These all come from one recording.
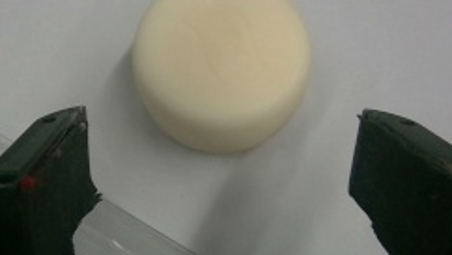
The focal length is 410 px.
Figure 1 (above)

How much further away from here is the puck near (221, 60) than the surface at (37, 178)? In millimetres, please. 70 mm
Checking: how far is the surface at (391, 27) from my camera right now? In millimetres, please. 188 mm
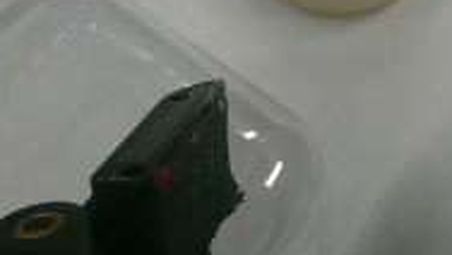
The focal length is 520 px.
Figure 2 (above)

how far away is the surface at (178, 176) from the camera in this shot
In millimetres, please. 80 mm
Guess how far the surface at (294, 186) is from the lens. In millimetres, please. 156 mm
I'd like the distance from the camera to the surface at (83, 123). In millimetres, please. 183 mm
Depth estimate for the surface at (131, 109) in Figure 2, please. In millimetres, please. 180 mm
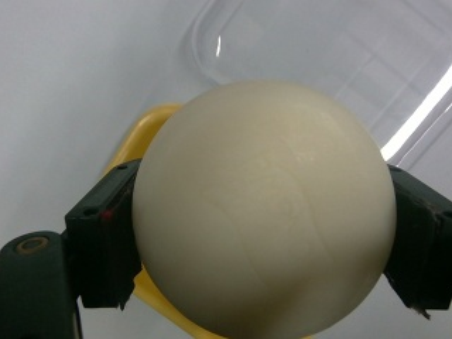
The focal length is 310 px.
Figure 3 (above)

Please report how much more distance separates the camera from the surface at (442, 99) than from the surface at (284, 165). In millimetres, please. 98 mm
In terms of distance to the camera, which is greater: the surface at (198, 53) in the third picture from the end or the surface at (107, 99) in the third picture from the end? The surface at (107, 99) in the third picture from the end
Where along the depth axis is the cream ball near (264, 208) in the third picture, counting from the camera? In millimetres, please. 68 mm
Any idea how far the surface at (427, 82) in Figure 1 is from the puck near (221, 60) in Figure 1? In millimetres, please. 95 mm
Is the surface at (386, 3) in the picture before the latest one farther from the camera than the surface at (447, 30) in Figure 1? No
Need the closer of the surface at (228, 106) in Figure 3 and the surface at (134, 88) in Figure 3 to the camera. The surface at (228, 106) in Figure 3
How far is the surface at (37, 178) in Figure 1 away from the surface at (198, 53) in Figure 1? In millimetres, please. 82 mm
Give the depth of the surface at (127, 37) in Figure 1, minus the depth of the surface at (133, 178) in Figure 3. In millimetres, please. 93 mm
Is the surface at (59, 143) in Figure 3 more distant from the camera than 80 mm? Yes
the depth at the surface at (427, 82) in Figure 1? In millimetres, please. 180 mm
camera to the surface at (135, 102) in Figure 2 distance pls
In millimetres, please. 180 mm
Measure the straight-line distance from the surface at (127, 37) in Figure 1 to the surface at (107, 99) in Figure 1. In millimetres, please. 31 mm
